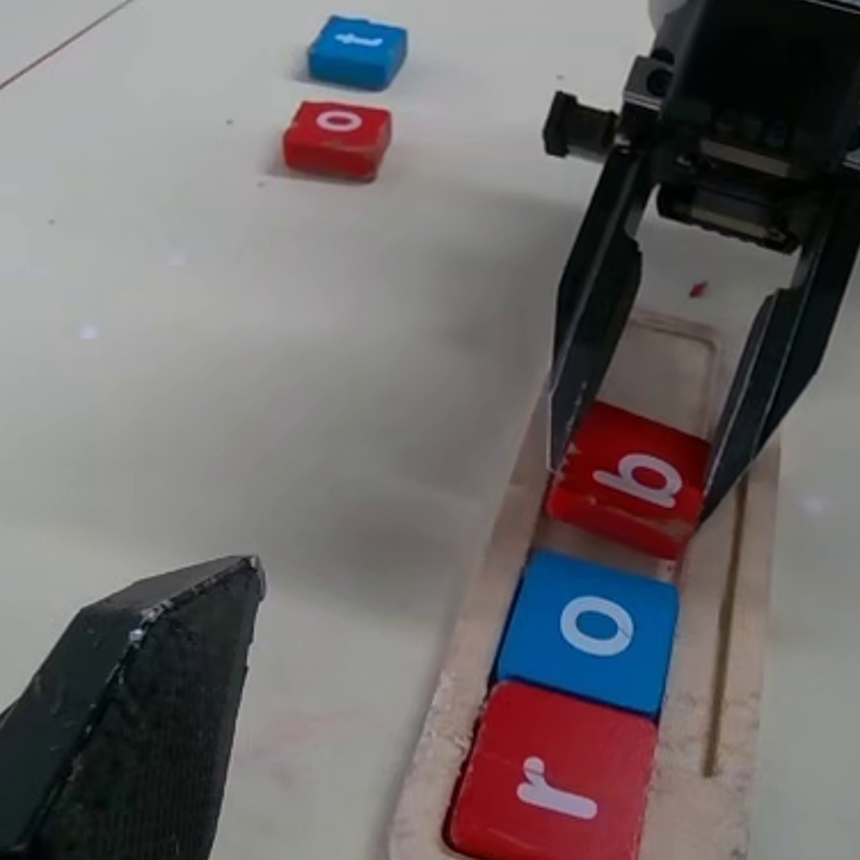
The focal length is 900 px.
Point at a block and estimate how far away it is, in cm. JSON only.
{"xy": [559, 774], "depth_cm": 15.4}
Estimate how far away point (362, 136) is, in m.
0.290
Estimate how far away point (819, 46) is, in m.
0.161
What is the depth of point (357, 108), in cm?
30.1
